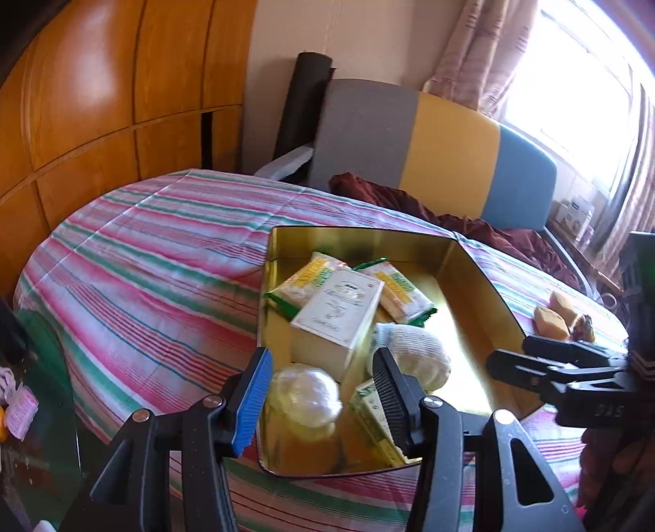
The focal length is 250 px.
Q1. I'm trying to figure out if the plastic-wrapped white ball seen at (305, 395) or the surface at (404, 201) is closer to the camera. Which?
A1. plastic-wrapped white ball seen at (305, 395)

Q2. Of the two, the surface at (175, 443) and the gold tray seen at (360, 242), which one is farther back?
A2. gold tray seen at (360, 242)

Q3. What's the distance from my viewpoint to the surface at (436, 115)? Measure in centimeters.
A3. 76.4

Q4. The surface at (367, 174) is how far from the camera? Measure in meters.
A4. 0.940

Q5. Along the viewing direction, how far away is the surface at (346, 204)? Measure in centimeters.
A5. 49.7

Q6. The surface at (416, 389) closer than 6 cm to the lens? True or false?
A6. false

